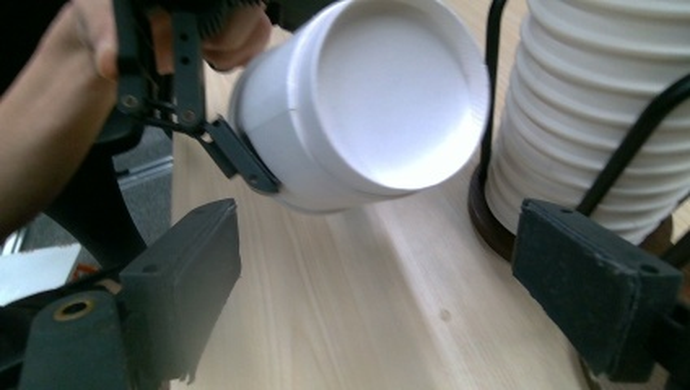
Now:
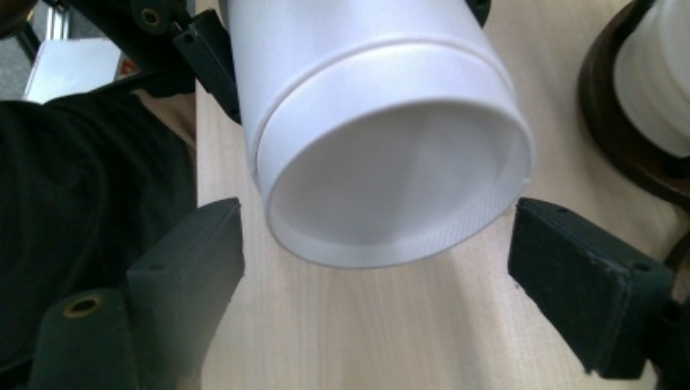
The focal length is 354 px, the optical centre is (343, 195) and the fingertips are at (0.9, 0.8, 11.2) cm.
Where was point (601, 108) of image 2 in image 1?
[487, 224]
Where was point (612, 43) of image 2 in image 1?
[479, 183]
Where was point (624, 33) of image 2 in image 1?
[484, 177]
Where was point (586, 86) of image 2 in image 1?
[474, 213]
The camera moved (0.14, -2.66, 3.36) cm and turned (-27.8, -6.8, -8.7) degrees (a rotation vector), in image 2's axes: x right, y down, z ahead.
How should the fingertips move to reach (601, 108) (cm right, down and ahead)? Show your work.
Same point in image 1: (487, 224)
Lens distortion: small
With the camera's turn undone = (487, 224) rotated by (27.8, 6.8, 8.7) degrees = (559, 70)
Disparity in x = 559 - 601 = -42 px
Pixels from centre = 559 - 343 = 216 px
Depth = (focal length * move right - pixels from centre * move ahead) / disparity = (354 * 0.14 - 216 * 3.36) / (-42) = (49.56 - 725.76) / (-42) = -676.2 / (-42) = 16.1 cm
Right of the camera ≈ 11.9 cm
Down from the camera ≈ -4.0 cm
Offset = (right, down, depth) - fingertips = (11.9, -4.0, 16.1) - (0.9, 0.8, 11.2) = (11.0, -4.8, 4.9) cm
Would closing now pinch that exact spot? no
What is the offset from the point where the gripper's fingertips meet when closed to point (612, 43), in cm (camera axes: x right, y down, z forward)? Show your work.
Same point in image 1: (479, 183)
Lens distortion: small
With the camera's turn undone = (479, 183) rotated by (27.8, 6.8, 8.7) degrees = (569, 17)
Disparity in x = 569 - 612 = -43 px
Pixels from centre = 569 - 343 = 226 px
Depth = (focal length * move right - pixels from centre * move ahead) / disparity = (354 * 0.14 - 226 * 3.36) / (-43) = (49.56 - 759.36) / (-43) = -709.8 / (-43) = 16.5 cm
Right of the camera ≈ 12.7 cm
Down from the camera ≈ -7.2 cm
Offset = (right, down, depth) - fingertips = (12.7, -7.2, 16.5) - (0.9, 0.8, 11.2) = (11.8, -8.0, 5.3) cm
Would closing now pinch that exact spot? no
